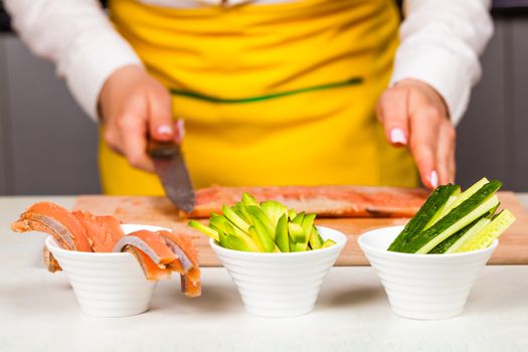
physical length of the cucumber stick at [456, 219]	0.10 metres
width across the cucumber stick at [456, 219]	0.02 metres
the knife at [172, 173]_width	0.03 metres
